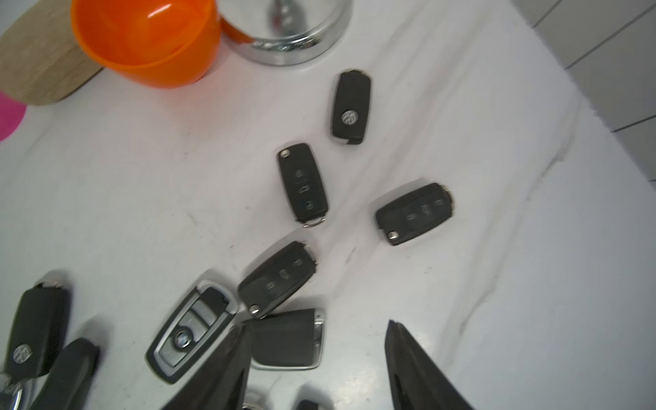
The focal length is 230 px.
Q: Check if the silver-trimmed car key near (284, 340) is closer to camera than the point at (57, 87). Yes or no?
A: Yes
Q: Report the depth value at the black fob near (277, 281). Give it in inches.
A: 7 in
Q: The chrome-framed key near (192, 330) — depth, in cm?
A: 18 cm
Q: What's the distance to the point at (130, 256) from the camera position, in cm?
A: 21 cm
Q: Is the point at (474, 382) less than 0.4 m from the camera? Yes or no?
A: Yes
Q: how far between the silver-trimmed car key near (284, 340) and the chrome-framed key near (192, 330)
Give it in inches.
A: 3 in
